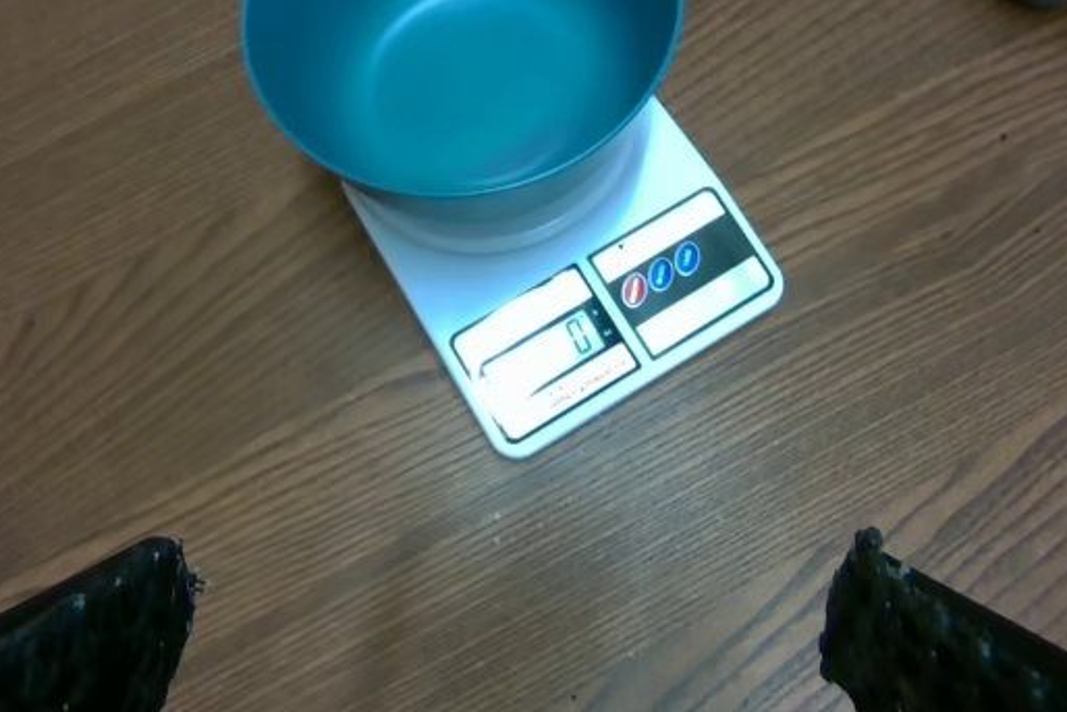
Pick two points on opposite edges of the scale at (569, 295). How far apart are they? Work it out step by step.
True size ≈ 15.2 cm
Edge pixels: (425, 329), (705, 161)
Size in the image = sqrt((705 - 425)^2 + (329 - 161)^2) = 327 px
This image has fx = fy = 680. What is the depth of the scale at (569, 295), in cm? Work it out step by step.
Distance from the camera = focal length * true size / size in the image = 680 * 15.2 / 327 = 31.6 cm
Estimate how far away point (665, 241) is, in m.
0.310
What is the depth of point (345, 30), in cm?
30.8
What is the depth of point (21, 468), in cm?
32.4
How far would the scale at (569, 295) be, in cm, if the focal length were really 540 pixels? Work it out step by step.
Distance from the camera = focal length * true size / size in the image = 540 * 15.2 / 327 = 25.1 cm
